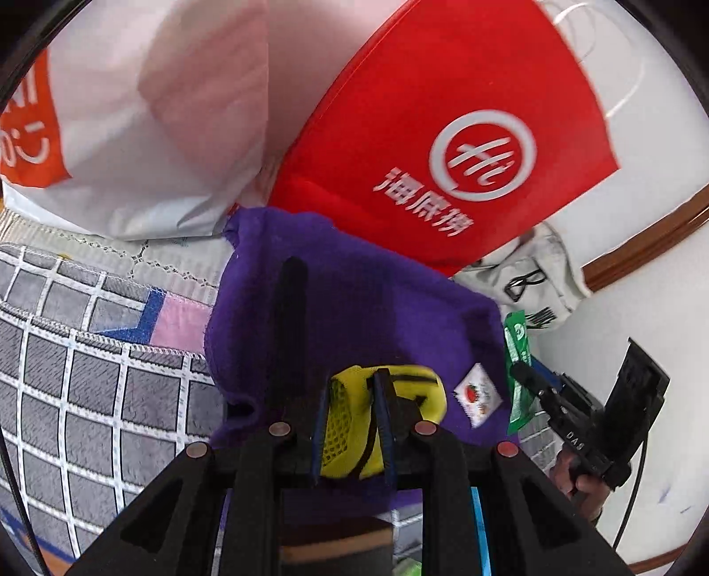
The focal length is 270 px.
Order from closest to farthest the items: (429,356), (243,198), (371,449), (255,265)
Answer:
(371,449)
(255,265)
(243,198)
(429,356)

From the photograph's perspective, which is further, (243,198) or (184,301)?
(243,198)

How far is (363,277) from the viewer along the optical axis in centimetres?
24.7

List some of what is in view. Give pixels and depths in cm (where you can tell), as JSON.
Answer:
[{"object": "grey checked blanket", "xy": [89, 355]}, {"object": "white plastic bag", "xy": [146, 133], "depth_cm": 6.7}, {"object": "purple cloth", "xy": [355, 301], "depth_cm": 24.1}]

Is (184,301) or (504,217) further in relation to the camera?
(504,217)

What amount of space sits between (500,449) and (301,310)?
17.0 centimetres

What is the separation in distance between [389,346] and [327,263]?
0.307 ft

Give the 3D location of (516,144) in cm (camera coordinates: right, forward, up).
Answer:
(12.1, 14.4, 11.9)

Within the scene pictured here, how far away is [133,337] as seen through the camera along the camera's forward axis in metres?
0.130

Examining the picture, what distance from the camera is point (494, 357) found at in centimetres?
31.9

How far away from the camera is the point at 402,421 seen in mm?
79

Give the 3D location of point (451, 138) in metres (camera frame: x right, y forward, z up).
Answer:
(0.070, 0.151, 0.116)

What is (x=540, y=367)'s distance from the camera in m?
0.232

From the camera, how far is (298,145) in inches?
6.80

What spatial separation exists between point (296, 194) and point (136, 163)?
0.141 meters

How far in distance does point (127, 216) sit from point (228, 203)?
7.6cm

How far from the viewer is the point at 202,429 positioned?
0.441 ft

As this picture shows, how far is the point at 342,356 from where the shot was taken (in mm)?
215
